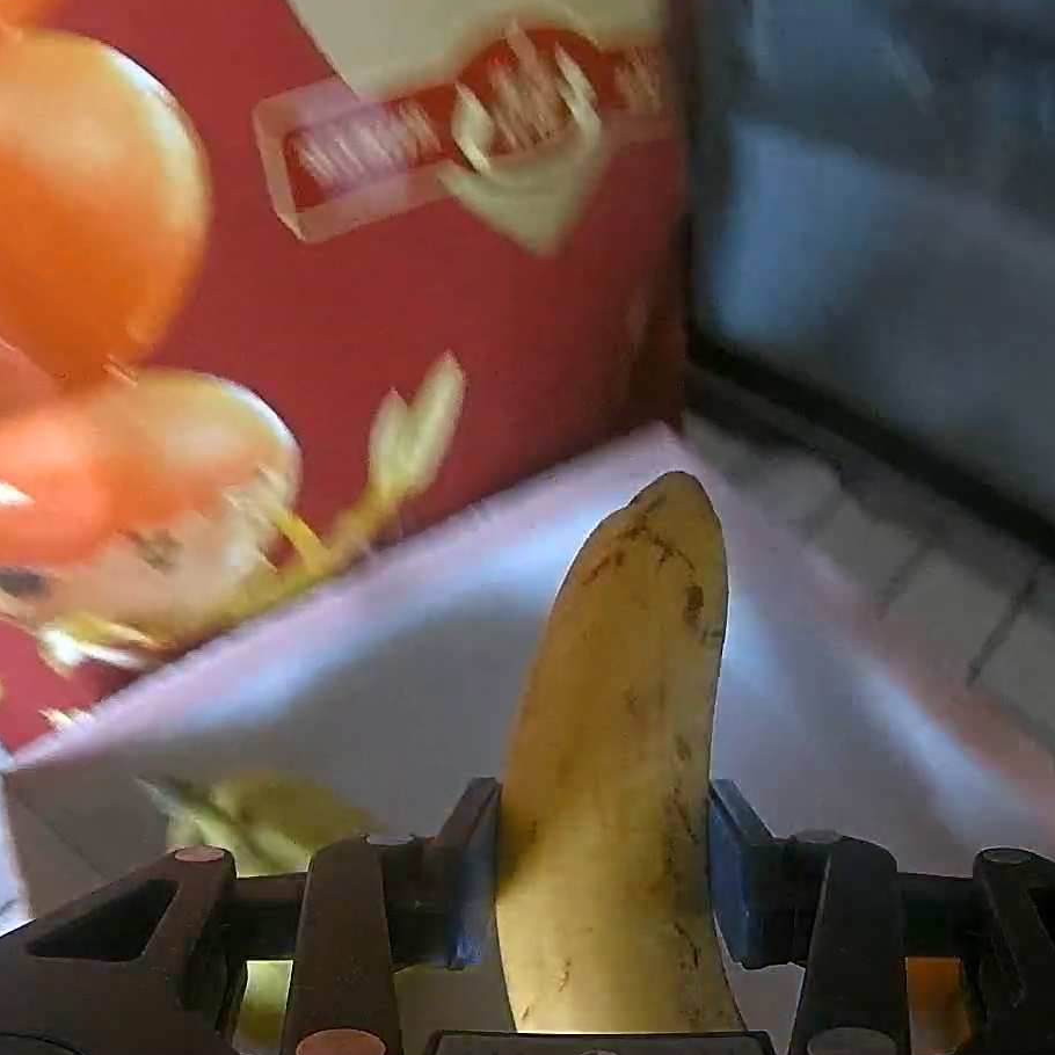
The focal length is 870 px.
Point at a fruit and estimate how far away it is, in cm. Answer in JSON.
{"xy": [602, 851], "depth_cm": 12.1}
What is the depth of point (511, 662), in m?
0.233
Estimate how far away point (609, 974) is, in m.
0.108
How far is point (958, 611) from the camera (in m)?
0.264
